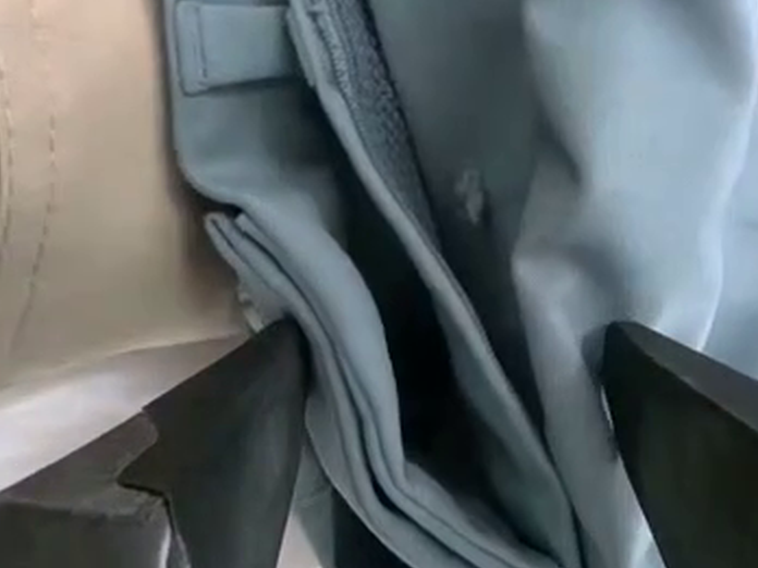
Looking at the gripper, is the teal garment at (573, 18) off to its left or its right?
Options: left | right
right
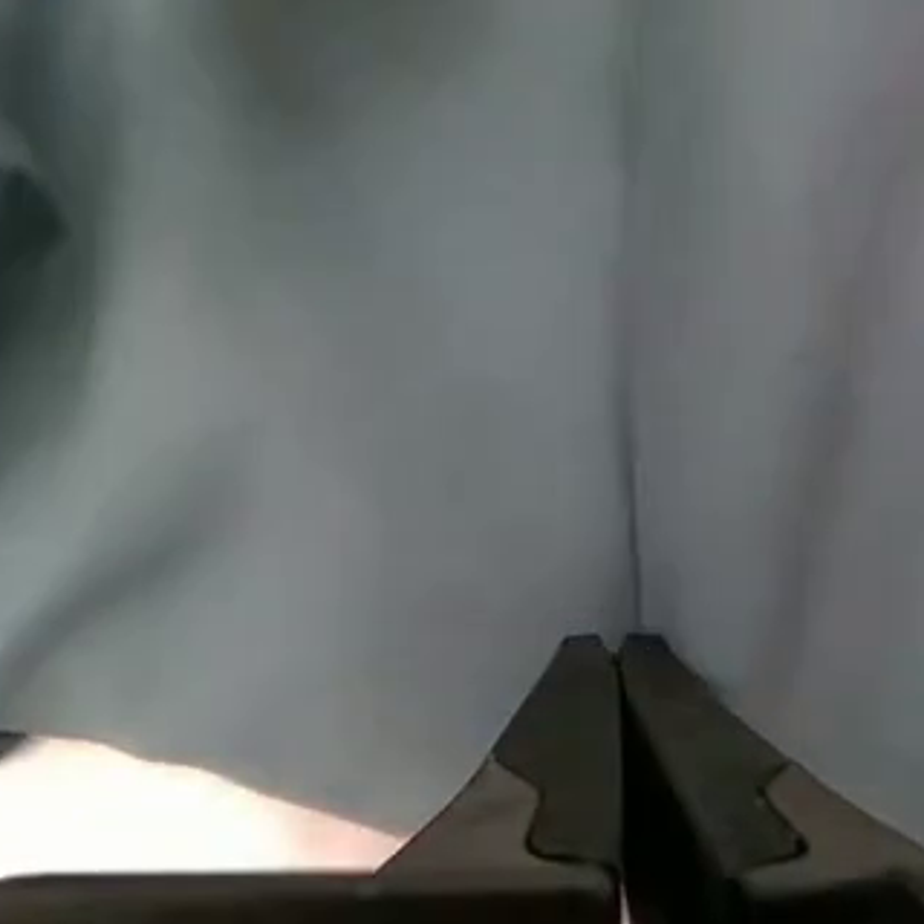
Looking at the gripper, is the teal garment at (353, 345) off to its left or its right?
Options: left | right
left
